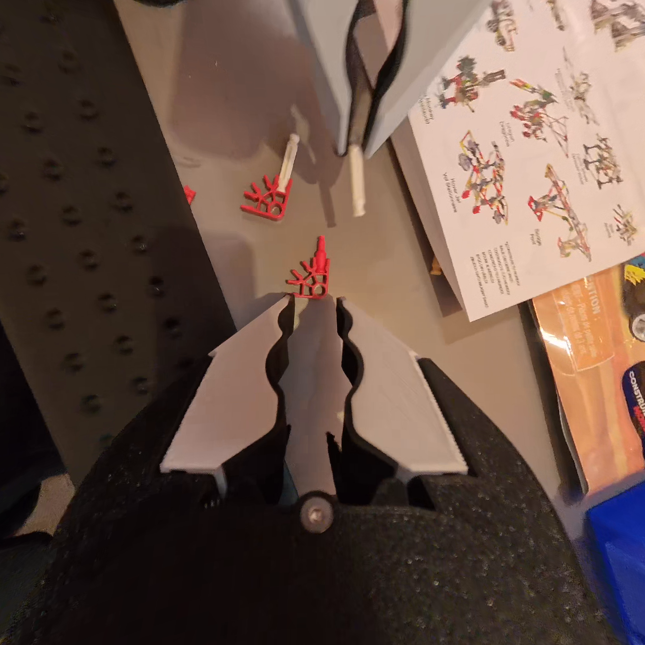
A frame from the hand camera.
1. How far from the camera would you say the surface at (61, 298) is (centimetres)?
13.4 cm or so.
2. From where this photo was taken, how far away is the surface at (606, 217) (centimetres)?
Depth: 17.6 cm.
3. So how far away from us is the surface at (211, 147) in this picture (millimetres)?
163 mm from the camera.
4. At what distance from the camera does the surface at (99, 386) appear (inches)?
Depth: 5.4 in.
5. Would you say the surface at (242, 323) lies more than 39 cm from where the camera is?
nope
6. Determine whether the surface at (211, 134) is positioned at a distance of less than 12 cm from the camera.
nope
